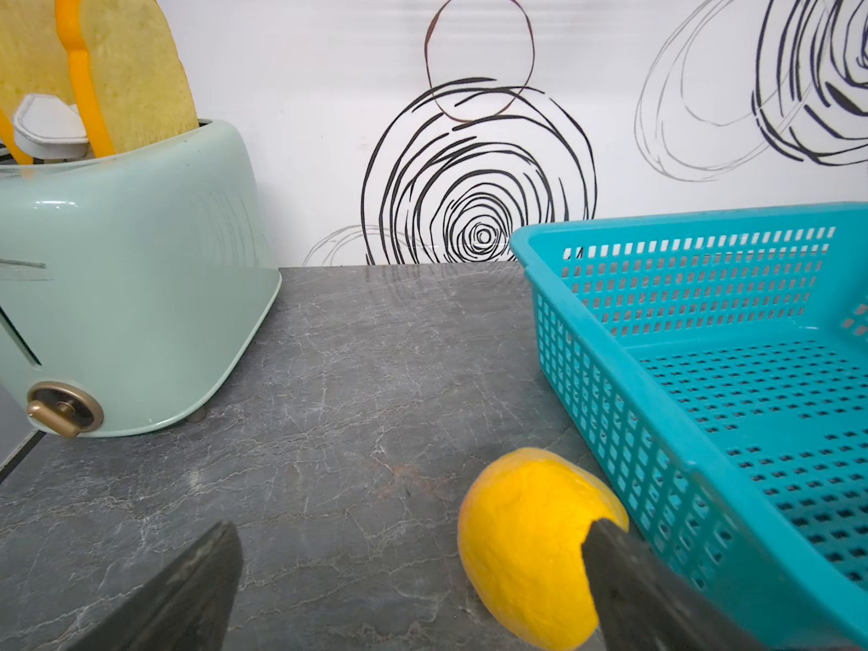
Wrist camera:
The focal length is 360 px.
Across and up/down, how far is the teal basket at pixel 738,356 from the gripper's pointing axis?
right: 28.8 cm, down: 7.6 cm
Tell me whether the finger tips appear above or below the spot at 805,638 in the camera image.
above
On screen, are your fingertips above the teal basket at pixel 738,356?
no
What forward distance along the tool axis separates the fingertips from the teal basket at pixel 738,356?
21.3 cm
